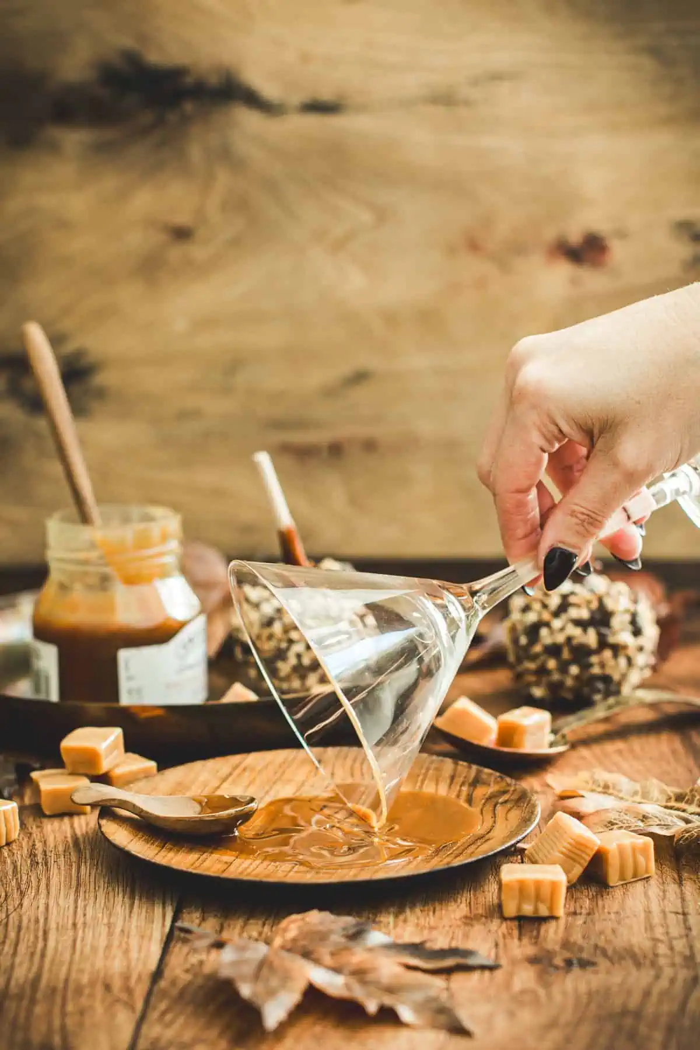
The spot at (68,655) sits 78.9cm from the camera.
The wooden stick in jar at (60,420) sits 81.9cm from the camera.
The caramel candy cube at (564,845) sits 63.2cm from the camera.
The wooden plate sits 71.5cm from the camera.
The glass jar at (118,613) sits 78.7cm from the camera.
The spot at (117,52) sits 110.5cm from the camera.
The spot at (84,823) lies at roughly 69.7cm from the camera.
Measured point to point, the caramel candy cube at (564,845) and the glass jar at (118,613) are 25.8cm apart.
